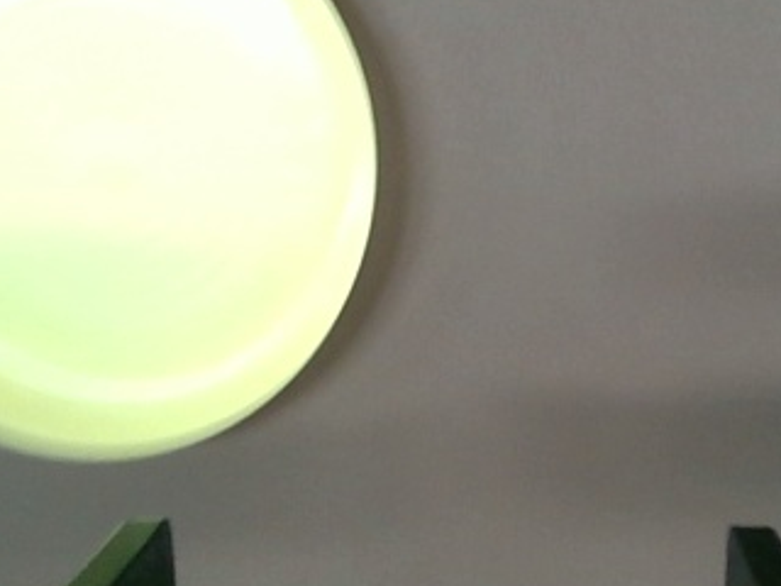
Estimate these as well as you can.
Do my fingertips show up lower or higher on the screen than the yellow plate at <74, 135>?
In the frame, the fingertips appear lower than the yellow plate at <74, 135>.
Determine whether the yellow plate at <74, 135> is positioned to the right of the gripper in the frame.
No.
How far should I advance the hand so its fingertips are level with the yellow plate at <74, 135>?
14.6 centimetres or so.
